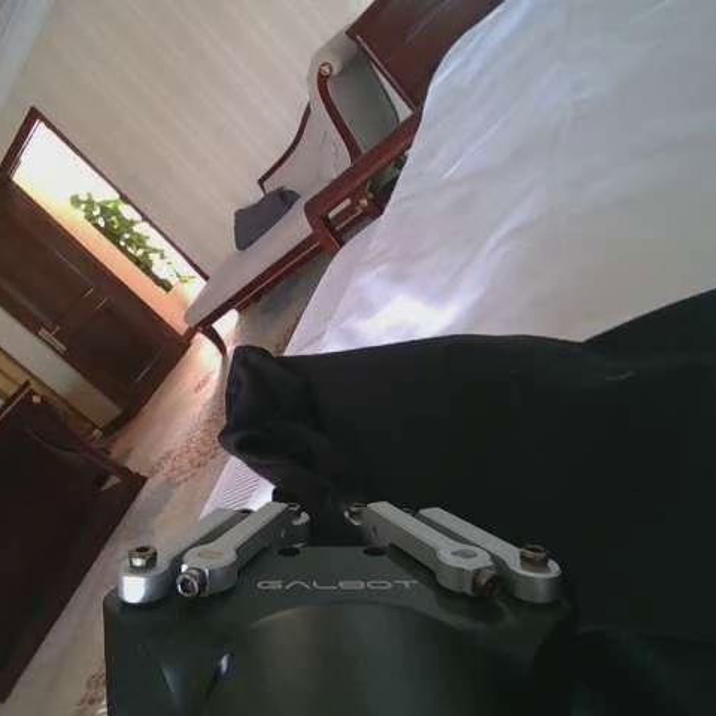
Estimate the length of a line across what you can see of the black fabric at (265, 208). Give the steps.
Real size ≈ 44.8 cm
Edges: (234, 235), (289, 189)
Apparent size = √((289 − 234)² + (235 − 189)²) = 72 px
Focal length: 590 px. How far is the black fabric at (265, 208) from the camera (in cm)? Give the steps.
Distance = focal length × real size / apparent size = 590 × 44.8 / 72 = 367.1 cm
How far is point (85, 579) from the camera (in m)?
2.69
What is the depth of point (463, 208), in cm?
53.8
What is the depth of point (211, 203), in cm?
408.1
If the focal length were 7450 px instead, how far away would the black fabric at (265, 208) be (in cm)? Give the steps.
Distance = focal length × real size / apparent size = 7450 × 44.8 / 72 = 4635.6 cm
